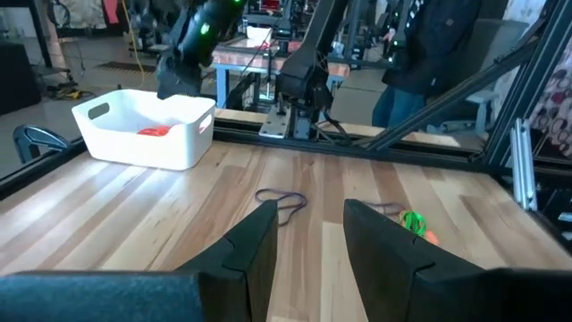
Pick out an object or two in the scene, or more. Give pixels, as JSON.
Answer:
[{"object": "person", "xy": [429, 54]}]

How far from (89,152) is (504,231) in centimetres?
65.1

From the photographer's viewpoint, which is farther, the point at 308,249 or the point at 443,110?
the point at 443,110

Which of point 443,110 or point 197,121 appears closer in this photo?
point 197,121

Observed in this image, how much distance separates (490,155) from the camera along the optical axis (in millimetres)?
526

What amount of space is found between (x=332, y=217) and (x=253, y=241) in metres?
0.33

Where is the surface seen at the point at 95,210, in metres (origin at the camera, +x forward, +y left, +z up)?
(0.363, 0.244, -0.060)

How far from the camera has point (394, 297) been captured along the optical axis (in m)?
0.07

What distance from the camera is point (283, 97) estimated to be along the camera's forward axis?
0.54 meters

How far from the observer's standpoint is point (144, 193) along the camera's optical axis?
1.319 feet

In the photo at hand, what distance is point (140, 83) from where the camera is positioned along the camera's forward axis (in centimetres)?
380.2

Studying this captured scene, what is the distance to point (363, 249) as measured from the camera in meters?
0.09

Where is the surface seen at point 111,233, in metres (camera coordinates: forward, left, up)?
(0.331, 0.203, -0.081)

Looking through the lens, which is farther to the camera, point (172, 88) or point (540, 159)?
point (540, 159)

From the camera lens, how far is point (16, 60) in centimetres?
274.3

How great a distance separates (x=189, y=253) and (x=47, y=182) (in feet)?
0.85

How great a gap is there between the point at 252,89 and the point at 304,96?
230.9 centimetres

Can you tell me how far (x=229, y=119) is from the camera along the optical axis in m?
0.63
